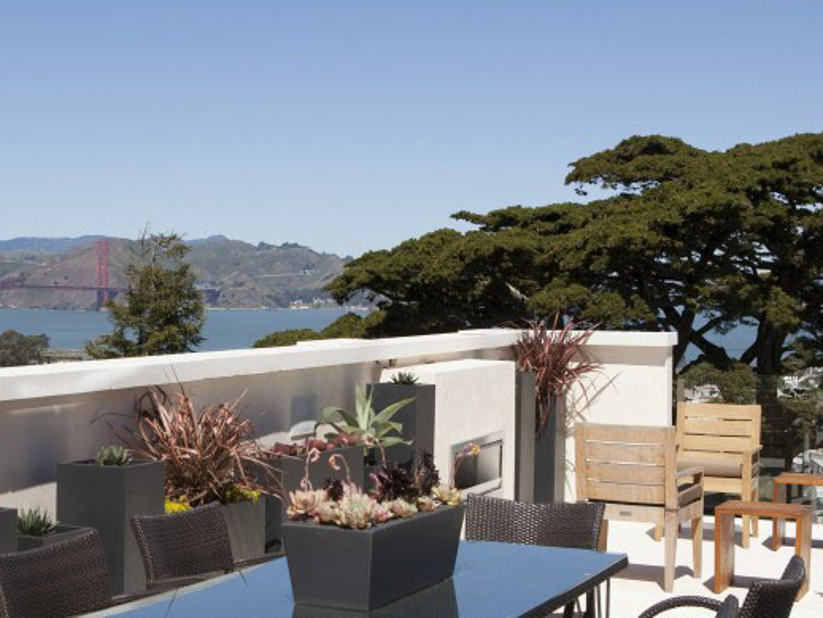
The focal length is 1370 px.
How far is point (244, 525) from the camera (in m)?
5.43
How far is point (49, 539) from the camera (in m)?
4.23
